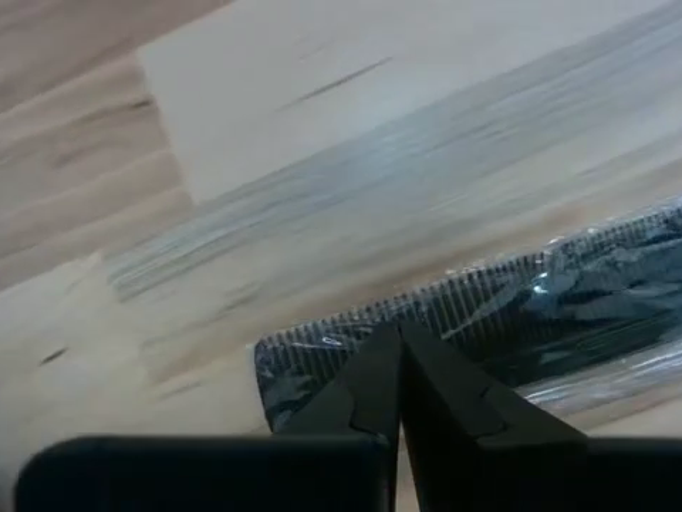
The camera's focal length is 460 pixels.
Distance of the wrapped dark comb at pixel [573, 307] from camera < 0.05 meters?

No

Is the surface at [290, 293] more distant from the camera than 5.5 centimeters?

Yes

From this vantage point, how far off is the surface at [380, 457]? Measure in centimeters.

3 centimeters

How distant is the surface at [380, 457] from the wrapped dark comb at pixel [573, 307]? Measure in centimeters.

9 centimeters

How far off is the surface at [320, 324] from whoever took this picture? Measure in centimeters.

12 centimeters

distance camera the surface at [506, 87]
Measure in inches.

4 inches

